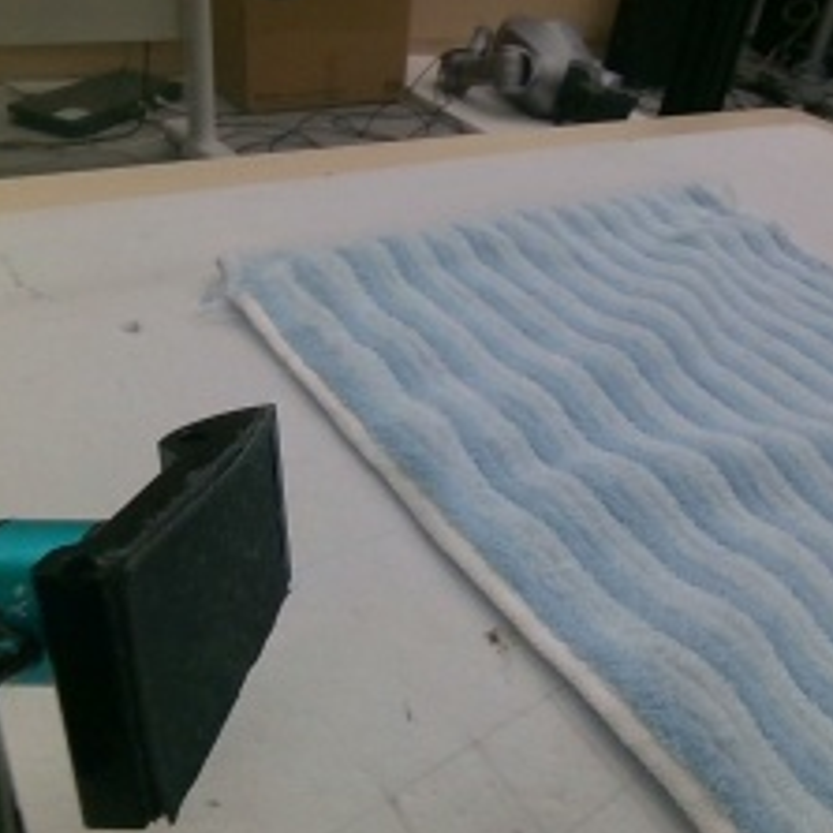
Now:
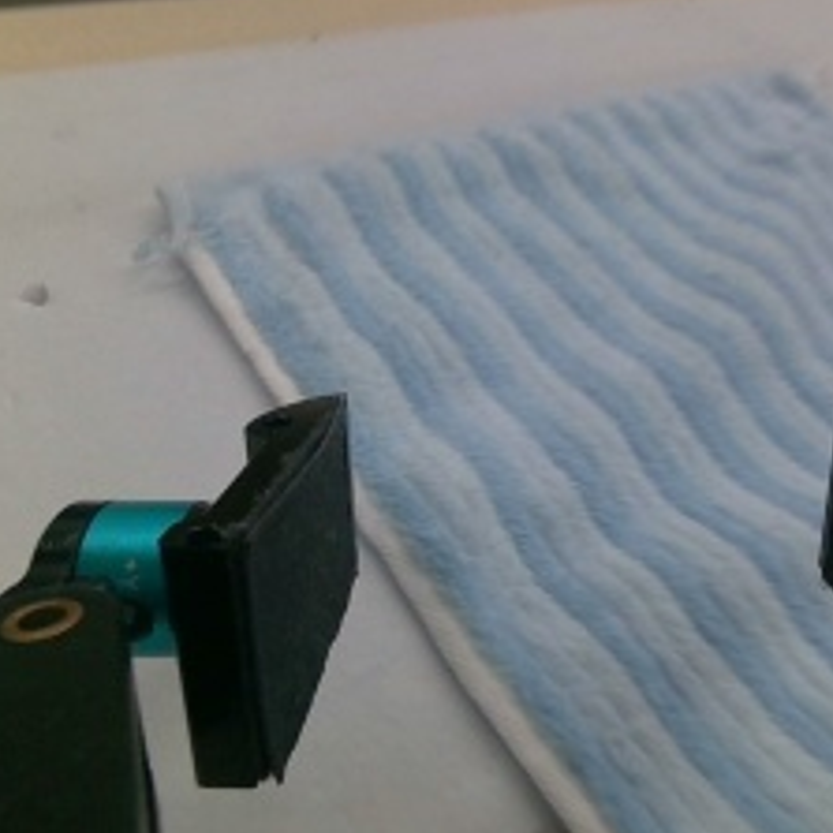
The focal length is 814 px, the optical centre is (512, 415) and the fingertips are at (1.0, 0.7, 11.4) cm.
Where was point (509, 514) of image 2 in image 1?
[472, 446]
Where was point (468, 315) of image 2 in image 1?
[443, 334]
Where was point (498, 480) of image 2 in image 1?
[463, 426]
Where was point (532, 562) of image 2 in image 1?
[488, 474]
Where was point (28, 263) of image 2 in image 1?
[125, 309]
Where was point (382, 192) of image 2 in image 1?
[380, 261]
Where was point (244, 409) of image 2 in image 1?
[278, 390]
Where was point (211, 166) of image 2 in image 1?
[254, 247]
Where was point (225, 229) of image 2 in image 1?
[265, 284]
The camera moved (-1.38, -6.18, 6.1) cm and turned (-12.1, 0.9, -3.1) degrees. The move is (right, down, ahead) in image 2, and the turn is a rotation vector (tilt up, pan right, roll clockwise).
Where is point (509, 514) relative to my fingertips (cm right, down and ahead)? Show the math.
Match in image 1: (472, 446)
Lens distortion: small
Without the rotation = (472, 446) rotated by (12.1, -0.9, 3.1) degrees = (462, 270)
Disparity in y = 270 - 514 = -244 px
Pixels from centre = 270 - 415 = -145 px
Depth = (focal length × move down - pixels from centre × move ahead) / disparity = (814 × (-6.18) - (-145) × 6.1) / (-244) = (-5030.52 - (-884.5)) / (-244) = -4146.02 / (-244) = 17.0 cm
Right of the camera = (x - centre x) × depth / focal length = (509 - 512) × 17.0 / 814 = -0.1 cm
Down from the camera = (y - centre y) × depth / focal length = (514 - 415) × 17.0 / 814 = 2.1 cm
Offset = (right, down, depth) - fingertips = (-0.1, 2.1, 17.0) - (1.0, 0.7, 11.4) = (-1.1, 1.4, 5.6) cm
Between the fingers? no
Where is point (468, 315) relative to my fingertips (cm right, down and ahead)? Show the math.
Match in image 1: (443, 334)
Lens distortion: small
Without the rotation = (443, 334) rotated by (12.1, -0.9, 3.1) degrees = (436, 150)
Disparity in y = 150 - 315 = -165 px
Pixels from centre = 150 - 415 = -265 px
Depth = (focal length × move down - pixels from centre × move ahead) / disparity = (814 × (-6.18) - (-265) × 6.1) / (-165) = (-5030.52 - (-1616.5)) / (-165) = -3414.02 / (-165) = 20.7 cm
Right of the camera = (x - centre x) × depth / focal length = (468 - 512) × 20.7 / 814 = -1.1 cm
Down from the camera = (y - centre y) × depth / focal length = (315 - 415) × 20.7 / 814 = -2.5 cm
Offset = (right, down, depth) - fingertips = (-1.1, -2.5, 20.7) - (1.0, 0.7, 11.4) = (-2.1, -3.2, 9.3) cm
Between the fingers? no
